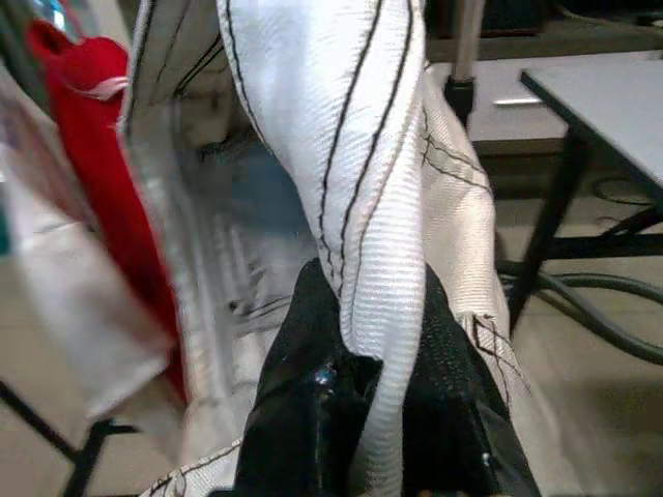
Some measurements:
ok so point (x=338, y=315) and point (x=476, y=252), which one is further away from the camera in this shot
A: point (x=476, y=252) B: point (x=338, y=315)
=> A
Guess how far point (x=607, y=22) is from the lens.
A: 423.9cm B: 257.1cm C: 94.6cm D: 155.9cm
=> C
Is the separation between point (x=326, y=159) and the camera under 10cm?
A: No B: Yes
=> B
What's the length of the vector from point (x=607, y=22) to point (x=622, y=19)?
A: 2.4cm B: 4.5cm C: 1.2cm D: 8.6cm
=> B
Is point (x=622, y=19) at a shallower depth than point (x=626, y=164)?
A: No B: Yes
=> A
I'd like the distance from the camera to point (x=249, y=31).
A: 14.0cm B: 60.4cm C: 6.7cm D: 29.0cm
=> C
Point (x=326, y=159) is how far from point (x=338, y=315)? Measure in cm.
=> 2.3cm
